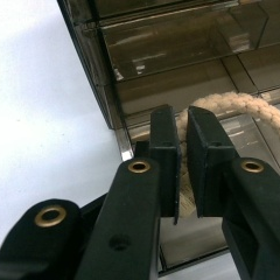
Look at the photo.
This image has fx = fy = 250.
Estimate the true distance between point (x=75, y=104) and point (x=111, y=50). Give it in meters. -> approx. 0.071 m
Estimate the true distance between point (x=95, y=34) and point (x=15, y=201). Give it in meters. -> approx. 0.097 m
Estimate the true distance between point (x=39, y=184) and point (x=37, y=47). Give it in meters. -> approx. 0.110 m
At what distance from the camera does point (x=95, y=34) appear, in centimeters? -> approx. 9.3 cm
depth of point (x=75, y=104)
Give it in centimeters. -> approx. 16.5 cm
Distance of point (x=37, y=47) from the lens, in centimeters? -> approx. 19.5 cm
